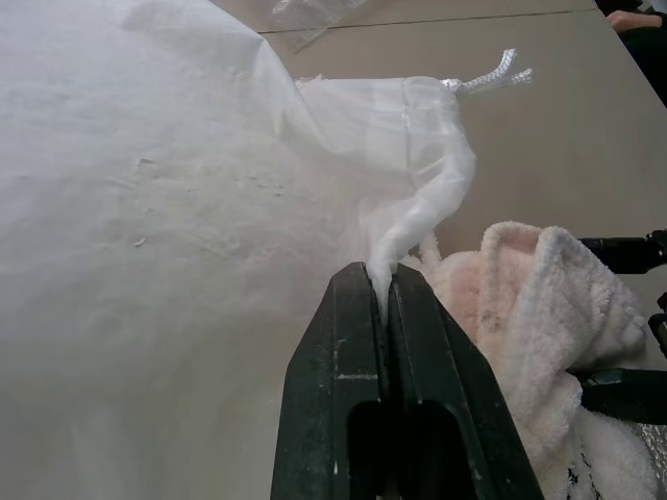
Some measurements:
Ranking the spot at pixel (483, 333) and the spot at pixel (378, 317) by depth, the farther comes out as the spot at pixel (483, 333).
For the spot at pixel (266, 269) versus the spot at pixel (300, 399), closer to the camera is the spot at pixel (300, 399).
Looking at the spot at pixel (385, 318) and the spot at pixel (177, 111), the one further back is the spot at pixel (177, 111).
The depth of the spot at pixel (191, 230) is 99 millimetres.
As the crow flies, the spot at pixel (378, 317) to the spot at pixel (191, 230) is 52 millimetres.
Measured point to point, the spot at pixel (300, 399) and the spot at pixel (177, 111) are 99 millimetres apart.
